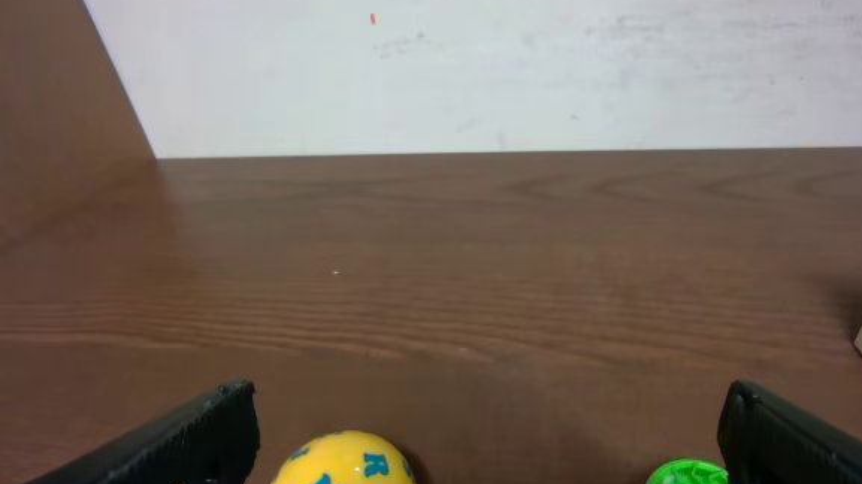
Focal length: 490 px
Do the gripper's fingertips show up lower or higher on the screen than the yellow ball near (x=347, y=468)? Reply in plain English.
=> The gripper's fingertips are higher in the camera image.
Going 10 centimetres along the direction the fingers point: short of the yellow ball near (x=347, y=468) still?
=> No.
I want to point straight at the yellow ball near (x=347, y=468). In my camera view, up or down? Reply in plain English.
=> Should be down.
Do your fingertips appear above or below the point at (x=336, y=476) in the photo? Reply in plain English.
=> The fingertips appear above the point at (x=336, y=476) in the photo.
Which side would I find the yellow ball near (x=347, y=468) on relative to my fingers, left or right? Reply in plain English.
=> Pretty sure it's left.
